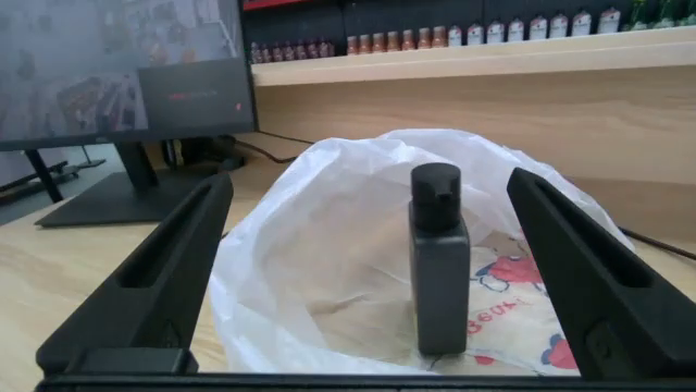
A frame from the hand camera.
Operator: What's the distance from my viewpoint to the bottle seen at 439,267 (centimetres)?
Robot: 22.9 centimetres
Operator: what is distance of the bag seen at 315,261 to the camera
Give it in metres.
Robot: 0.311 metres
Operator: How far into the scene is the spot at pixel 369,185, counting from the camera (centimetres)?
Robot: 32.7 centimetres
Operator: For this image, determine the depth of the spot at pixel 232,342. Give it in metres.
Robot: 0.200 metres
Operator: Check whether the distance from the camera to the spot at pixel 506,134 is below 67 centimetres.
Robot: yes
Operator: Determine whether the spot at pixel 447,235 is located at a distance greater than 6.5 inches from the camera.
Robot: yes
